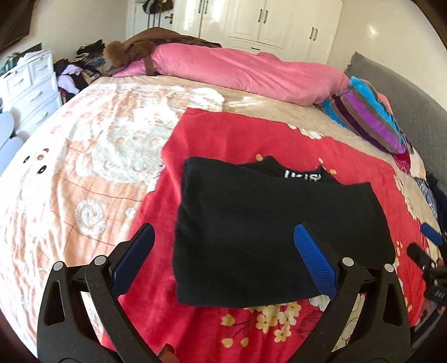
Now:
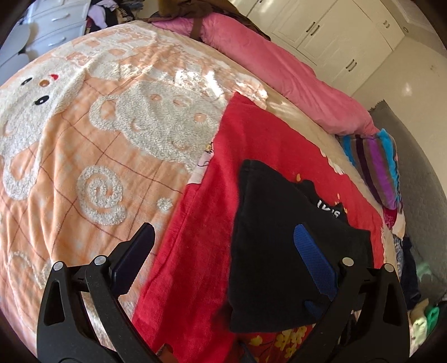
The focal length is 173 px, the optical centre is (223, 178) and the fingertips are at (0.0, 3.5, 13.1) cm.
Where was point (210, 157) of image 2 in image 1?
[162, 169]
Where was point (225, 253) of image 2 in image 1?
[173, 237]
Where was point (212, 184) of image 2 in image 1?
[162, 188]
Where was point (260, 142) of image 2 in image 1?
[206, 141]
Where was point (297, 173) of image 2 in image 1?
[255, 154]
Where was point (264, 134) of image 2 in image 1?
[212, 133]
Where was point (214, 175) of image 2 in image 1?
[164, 181]
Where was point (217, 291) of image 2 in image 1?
[172, 269]
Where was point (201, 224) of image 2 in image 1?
[156, 219]
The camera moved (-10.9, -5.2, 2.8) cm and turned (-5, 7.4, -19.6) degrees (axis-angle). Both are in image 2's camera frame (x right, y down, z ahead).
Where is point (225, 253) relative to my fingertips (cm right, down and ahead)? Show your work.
Match in image 1: (173, 237)
Lens distortion: too large to triangulate
Estimated depth ~ 17.8 cm
Right of the camera ~ 0.3 cm
Down from the camera ~ 8.4 cm
Offset = (right, down, depth) - fingertips = (0.3, 8.4, 17.8) - (0.0, 3.5, 13.1) = (0.3, 4.9, 4.7) cm
Is that point where the fingertips would close? no
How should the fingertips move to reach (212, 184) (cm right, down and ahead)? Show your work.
Match in image 1: (162, 188)
Lens distortion: small
Without the rotation = (162, 188) rotated by (5, -7.4, 19.6) degrees = (138, 147)
Parallax in x = 138 - 212 = -74 px
Pixels from centre = 138 - 223 = -85 px
Depth = (focal length * move right - pixels from centre * move ahead) / parallax = (173 * (-10.9) - (-85) * 2.8) / (-74) = (-1885.7 - (-238)) / (-74) = -1647.7 / (-74) = 22.3 cm
Right of the camera ~ -1.5 cm
Down from the camera ~ 0.9 cm
Offset = (right, down, depth) - fingertips = (-1.5, 0.9, 22.3) - (0.0, 3.5, 13.1) = (-1.5, -2.6, 9.2) cm
Is that point where the fingertips would close? no
